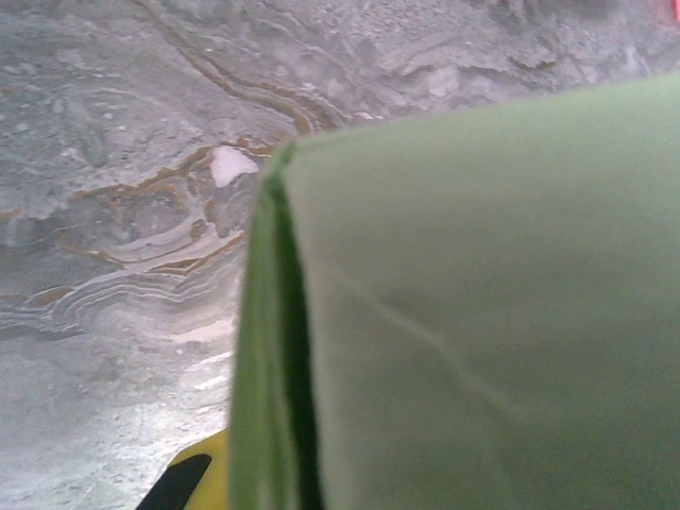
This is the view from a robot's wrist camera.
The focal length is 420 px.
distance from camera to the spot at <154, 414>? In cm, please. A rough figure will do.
about 19 cm

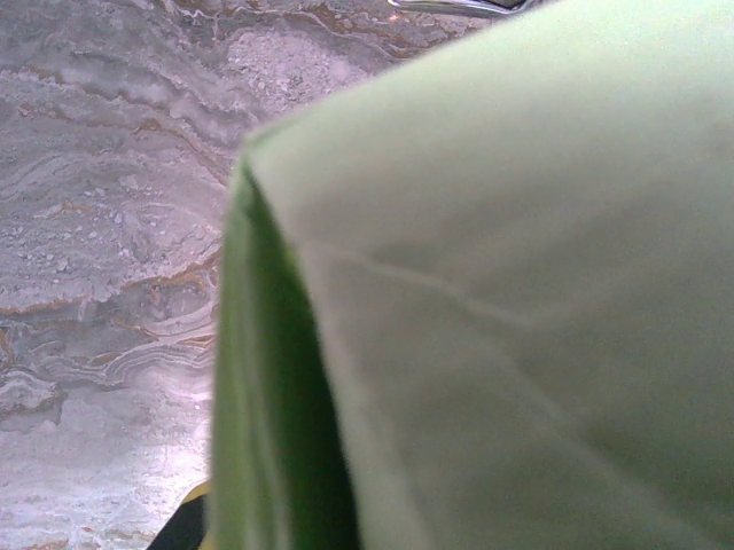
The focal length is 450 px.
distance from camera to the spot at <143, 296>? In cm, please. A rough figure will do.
about 25 cm

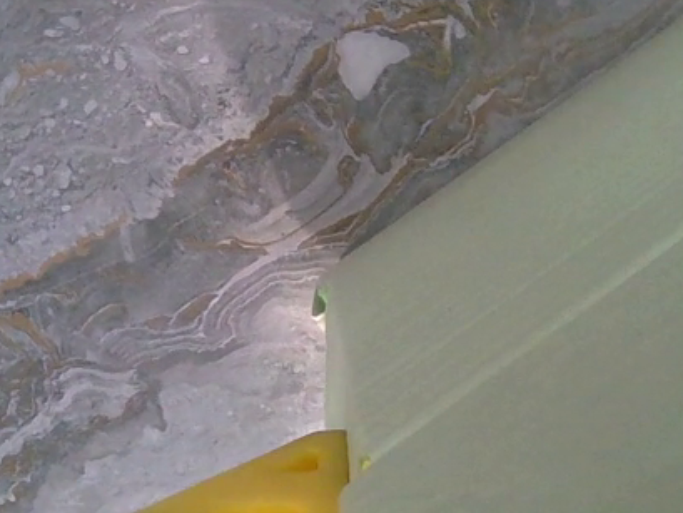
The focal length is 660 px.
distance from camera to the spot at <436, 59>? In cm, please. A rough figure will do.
about 20 cm

